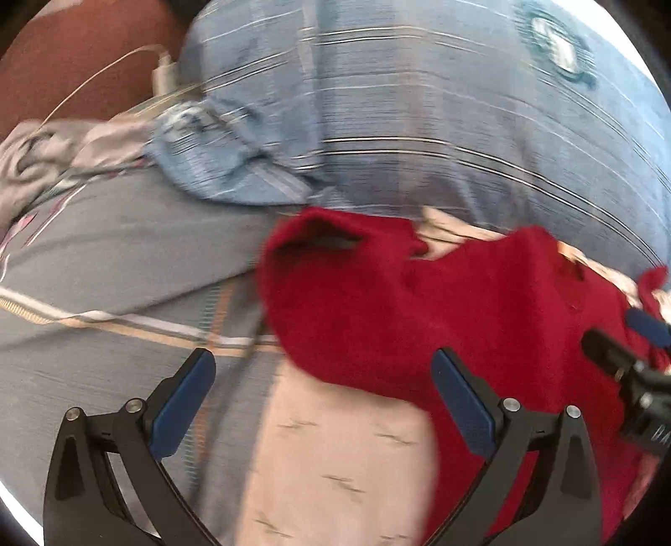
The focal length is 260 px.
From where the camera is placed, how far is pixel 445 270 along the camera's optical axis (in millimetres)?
210

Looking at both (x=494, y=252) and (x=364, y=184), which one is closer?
(x=494, y=252)

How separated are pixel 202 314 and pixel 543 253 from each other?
30.4 centimetres

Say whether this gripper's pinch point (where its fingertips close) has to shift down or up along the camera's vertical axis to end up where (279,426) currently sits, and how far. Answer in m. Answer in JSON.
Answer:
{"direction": "down", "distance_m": 0.063}

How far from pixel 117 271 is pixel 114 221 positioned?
1.86 inches

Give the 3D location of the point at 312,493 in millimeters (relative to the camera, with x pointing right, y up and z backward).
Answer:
(-6, -126, -112)

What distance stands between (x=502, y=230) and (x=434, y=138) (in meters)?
0.138

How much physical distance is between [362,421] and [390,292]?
0.083 m

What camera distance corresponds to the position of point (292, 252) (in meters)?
0.203

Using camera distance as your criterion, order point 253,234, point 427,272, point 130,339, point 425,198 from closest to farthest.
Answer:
point 130,339
point 427,272
point 253,234
point 425,198

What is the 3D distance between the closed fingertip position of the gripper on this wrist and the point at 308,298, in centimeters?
5.4

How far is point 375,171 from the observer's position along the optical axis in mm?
268

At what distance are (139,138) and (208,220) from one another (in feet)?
0.437

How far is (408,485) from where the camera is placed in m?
0.107

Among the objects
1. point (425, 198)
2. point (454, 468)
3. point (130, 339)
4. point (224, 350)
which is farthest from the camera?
point (425, 198)

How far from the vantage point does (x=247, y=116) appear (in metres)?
0.239

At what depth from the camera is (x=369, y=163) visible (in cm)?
26.4

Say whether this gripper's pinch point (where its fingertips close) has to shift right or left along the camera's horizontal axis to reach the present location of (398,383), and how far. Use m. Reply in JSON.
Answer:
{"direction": "right", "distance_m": 0.044}

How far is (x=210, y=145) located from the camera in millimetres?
223

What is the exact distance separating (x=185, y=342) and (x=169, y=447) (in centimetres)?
10.9

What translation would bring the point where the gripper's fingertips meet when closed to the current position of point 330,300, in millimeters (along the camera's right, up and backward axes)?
(6, 19, -43)

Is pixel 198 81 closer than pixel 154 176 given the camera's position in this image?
No

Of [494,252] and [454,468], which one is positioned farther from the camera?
[494,252]

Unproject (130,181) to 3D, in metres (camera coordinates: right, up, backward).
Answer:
(-0.171, 0.084, -0.175)

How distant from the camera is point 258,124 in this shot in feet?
0.790

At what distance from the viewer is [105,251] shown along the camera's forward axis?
0.451 feet

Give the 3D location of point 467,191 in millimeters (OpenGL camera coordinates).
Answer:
(159, 92, -243)
